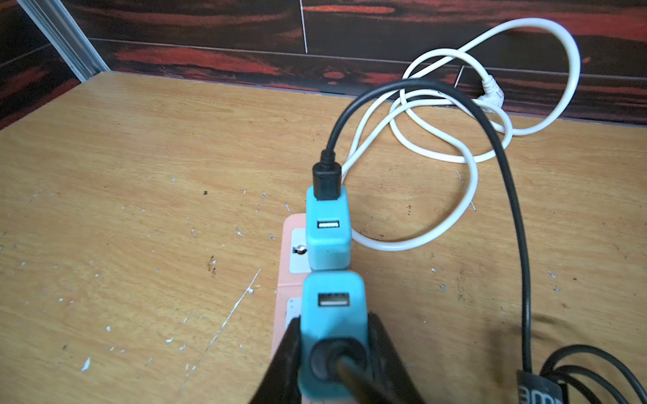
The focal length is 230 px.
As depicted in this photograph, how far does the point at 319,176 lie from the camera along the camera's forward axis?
114 millimetres

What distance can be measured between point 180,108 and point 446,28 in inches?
15.25

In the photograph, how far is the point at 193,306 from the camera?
0.177 m

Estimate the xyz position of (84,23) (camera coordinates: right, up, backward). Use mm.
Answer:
(-427, 289, -397)

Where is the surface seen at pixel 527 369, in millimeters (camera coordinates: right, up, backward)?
(123, -97, -139)

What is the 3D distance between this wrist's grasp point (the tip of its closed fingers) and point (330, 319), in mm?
22

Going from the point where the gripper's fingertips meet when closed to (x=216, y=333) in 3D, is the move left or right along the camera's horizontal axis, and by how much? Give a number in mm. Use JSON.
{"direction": "left", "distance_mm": 82}

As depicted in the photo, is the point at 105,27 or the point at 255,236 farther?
the point at 105,27

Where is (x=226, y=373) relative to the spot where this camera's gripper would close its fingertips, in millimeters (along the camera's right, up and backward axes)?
(-68, -58, -56)

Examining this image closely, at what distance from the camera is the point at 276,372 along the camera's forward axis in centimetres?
6.1

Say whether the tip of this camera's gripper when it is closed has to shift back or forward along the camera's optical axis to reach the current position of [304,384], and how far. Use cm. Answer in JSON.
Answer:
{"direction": "back", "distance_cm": 3.0}

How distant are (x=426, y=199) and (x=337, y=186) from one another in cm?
14.4

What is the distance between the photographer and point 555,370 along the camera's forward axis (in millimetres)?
130

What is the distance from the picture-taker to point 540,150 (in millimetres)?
263

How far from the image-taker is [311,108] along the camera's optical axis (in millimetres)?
328

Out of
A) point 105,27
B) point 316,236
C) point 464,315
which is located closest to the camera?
point 316,236

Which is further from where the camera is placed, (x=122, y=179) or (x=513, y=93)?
(x=513, y=93)

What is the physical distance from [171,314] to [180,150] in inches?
7.70

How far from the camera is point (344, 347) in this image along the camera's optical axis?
0.069 metres

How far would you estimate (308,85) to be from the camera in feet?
1.223

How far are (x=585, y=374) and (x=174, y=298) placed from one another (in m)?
0.277

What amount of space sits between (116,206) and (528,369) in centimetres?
37.4

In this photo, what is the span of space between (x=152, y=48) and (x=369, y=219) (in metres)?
0.478

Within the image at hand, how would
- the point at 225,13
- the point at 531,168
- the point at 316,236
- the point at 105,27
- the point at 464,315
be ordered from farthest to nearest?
the point at 105,27, the point at 225,13, the point at 531,168, the point at 464,315, the point at 316,236

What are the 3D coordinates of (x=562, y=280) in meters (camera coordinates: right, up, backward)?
(0.185, -0.059, -0.177)

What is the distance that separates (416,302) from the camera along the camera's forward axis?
172 mm

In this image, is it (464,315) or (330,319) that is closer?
(330,319)
